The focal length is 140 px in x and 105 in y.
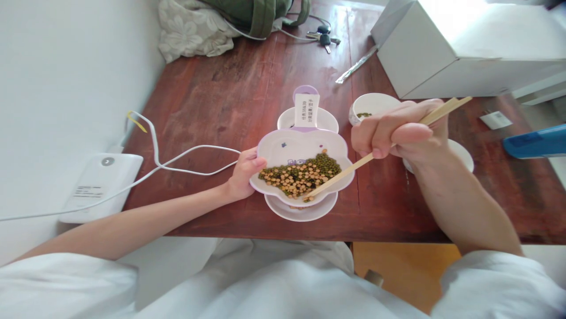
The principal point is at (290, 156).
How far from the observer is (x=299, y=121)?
172 millimetres

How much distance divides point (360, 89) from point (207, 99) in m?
0.39

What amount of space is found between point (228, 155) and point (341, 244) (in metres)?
0.46

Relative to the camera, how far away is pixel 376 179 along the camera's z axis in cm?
30.5

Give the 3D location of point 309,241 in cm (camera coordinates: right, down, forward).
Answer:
(5.3, 31.3, 39.0)

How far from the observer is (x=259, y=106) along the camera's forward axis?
0.33 m

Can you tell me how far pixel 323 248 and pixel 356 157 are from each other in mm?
328

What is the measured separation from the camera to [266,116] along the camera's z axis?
0.33 meters

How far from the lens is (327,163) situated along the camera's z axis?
223mm

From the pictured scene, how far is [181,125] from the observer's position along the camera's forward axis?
0.30 metres

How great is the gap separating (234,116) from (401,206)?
0.44 metres

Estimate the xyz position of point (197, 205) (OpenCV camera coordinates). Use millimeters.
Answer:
(-145, 101, 218)

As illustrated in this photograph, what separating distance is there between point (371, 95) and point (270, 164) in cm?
29.1

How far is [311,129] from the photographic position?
17.7 cm

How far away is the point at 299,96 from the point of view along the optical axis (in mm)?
166

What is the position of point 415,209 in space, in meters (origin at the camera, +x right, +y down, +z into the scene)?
(0.261, 0.147, 0.292)

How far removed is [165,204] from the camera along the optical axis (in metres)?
0.21
